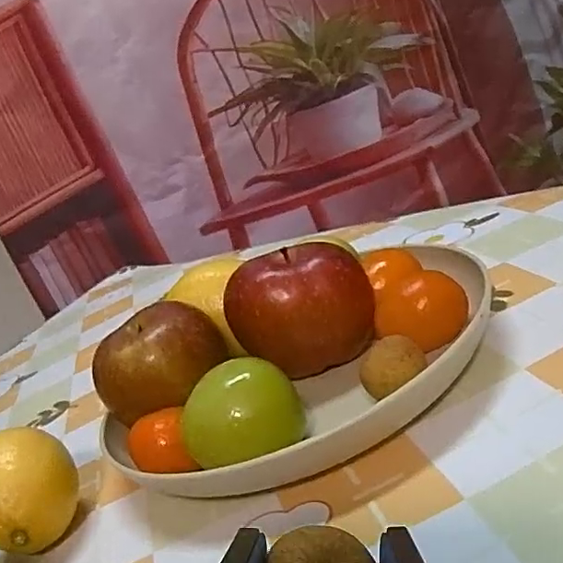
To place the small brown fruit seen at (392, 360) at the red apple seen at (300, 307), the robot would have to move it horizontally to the left in the image.
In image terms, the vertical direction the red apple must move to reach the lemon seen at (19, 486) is down.
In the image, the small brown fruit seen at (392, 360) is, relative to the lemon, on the right.
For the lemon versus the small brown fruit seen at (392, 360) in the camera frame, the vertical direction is down.
